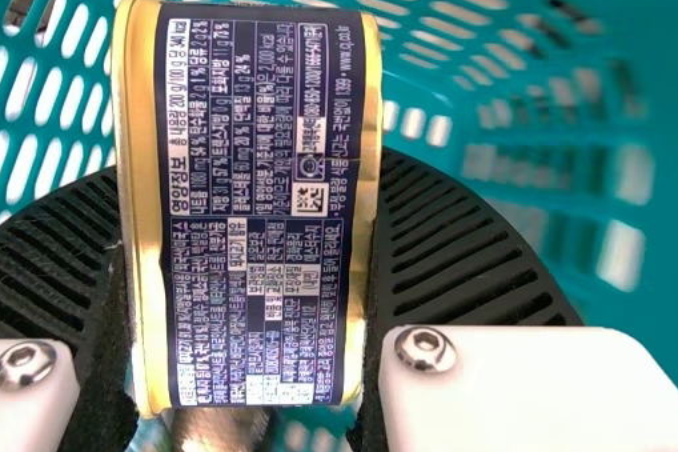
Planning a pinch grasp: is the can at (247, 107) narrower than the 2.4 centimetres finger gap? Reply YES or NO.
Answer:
NO.
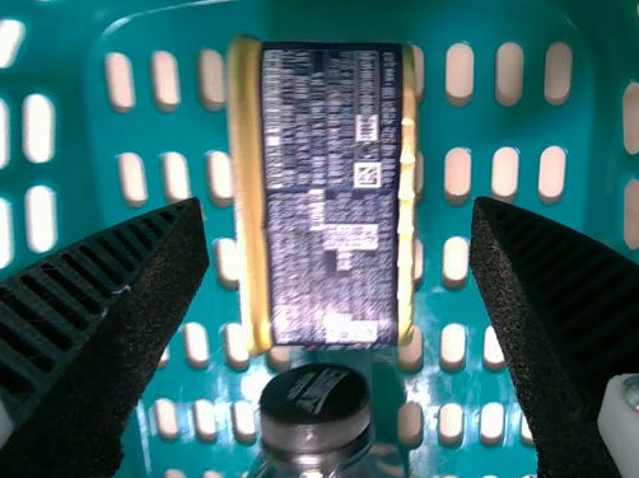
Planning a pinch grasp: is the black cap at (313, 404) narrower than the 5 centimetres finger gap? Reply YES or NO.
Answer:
YES.
